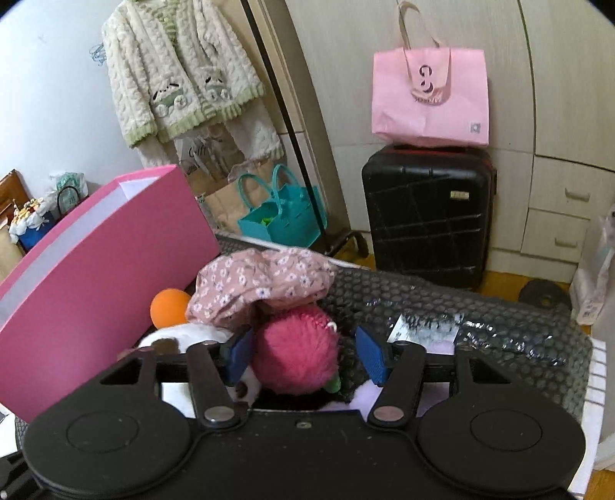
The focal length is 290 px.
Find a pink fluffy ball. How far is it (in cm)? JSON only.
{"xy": [296, 350], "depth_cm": 14.0}
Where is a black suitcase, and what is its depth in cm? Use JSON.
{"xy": [427, 215], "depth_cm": 69.0}
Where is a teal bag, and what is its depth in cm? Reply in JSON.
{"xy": [284, 215], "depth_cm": 99.4}
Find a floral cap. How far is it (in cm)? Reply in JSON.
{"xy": [261, 280], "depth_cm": 14.7}
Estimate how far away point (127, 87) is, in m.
0.668
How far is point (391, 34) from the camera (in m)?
0.578
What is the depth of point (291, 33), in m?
0.873
